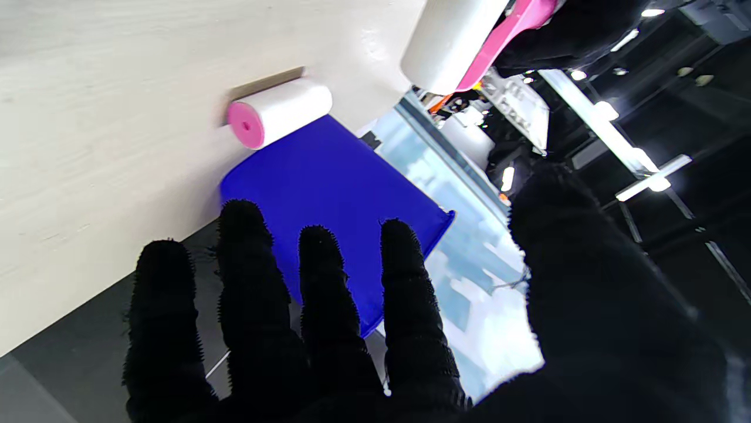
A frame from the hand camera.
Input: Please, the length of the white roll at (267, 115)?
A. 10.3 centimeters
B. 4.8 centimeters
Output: A
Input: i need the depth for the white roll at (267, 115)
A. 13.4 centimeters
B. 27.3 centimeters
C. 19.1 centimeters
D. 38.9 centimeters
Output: B
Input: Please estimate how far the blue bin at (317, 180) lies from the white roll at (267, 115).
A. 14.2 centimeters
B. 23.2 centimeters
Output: A
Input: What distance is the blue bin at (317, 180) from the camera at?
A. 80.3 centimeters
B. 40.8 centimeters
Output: B
